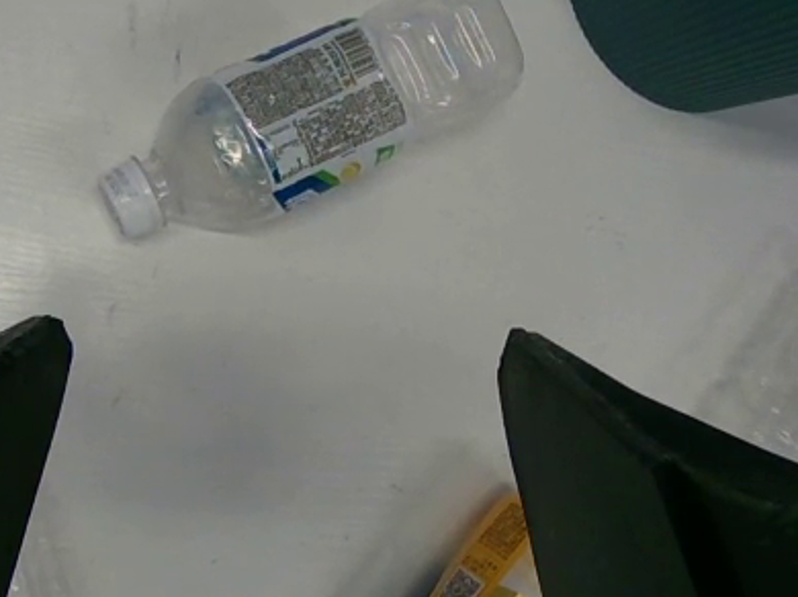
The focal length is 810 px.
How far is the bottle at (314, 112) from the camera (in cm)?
35.7
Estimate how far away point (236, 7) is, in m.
0.388
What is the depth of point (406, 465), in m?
0.397
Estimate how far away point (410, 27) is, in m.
0.348
